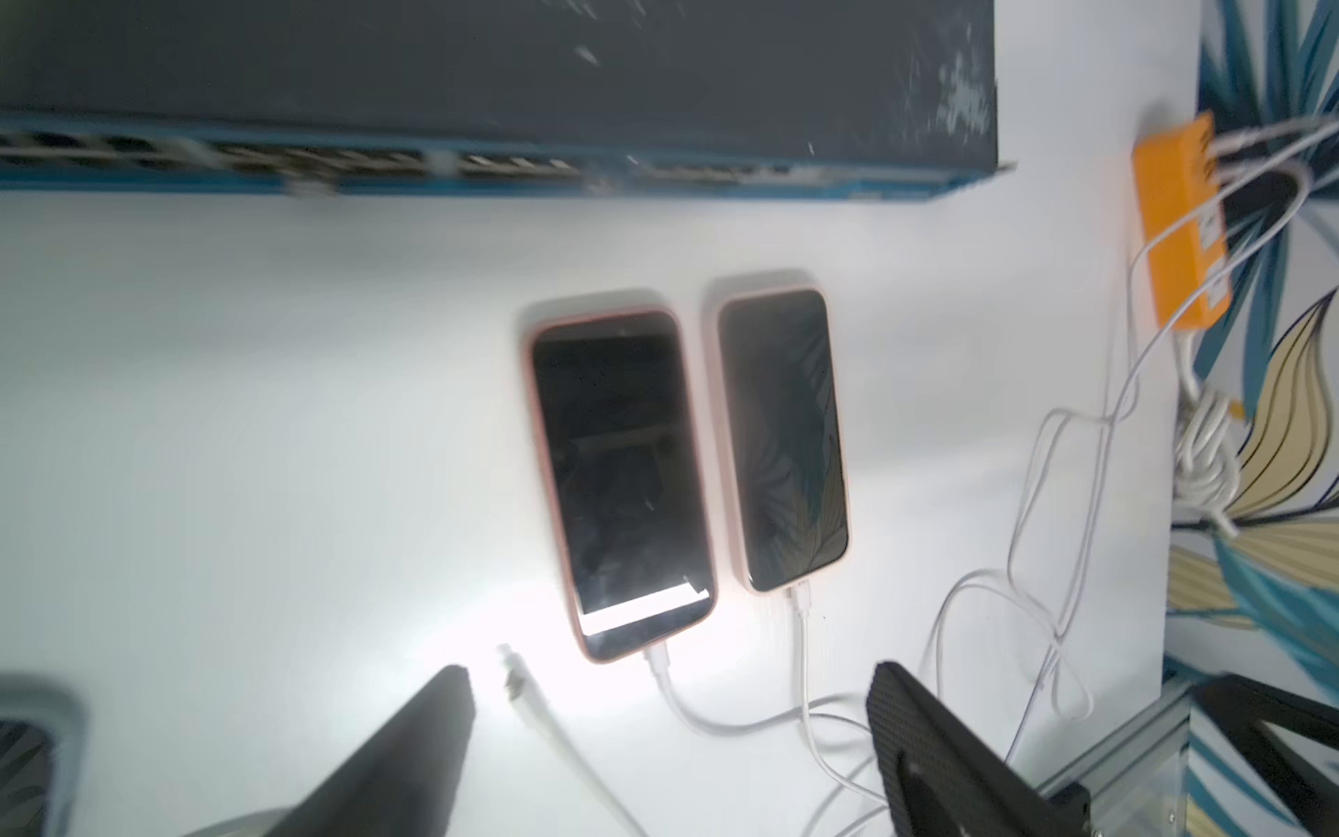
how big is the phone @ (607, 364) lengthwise About 14.8 centimeters.
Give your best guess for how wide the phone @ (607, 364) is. Something like 7.3 centimeters.
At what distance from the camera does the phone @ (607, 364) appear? Roughly 21.1 centimeters from the viewpoint.
